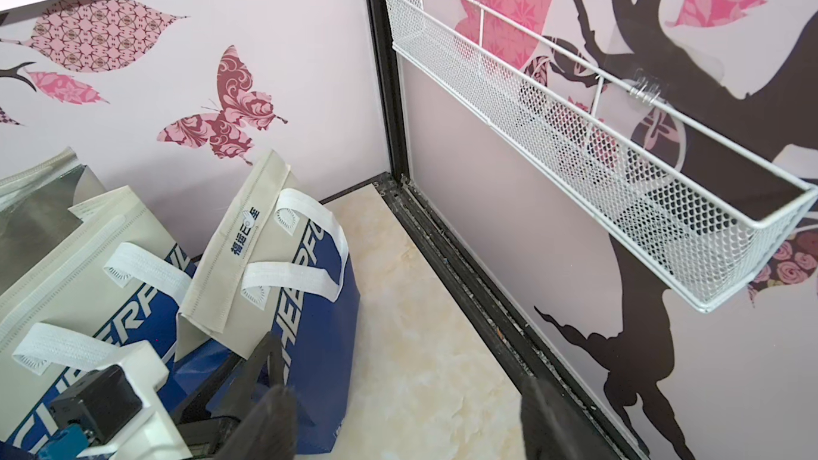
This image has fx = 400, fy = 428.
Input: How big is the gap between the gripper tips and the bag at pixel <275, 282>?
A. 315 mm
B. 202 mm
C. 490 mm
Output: A
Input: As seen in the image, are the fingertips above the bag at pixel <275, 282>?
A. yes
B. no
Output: B
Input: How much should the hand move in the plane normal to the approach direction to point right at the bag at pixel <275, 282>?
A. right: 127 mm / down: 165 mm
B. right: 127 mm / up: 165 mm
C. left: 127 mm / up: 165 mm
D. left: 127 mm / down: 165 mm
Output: D
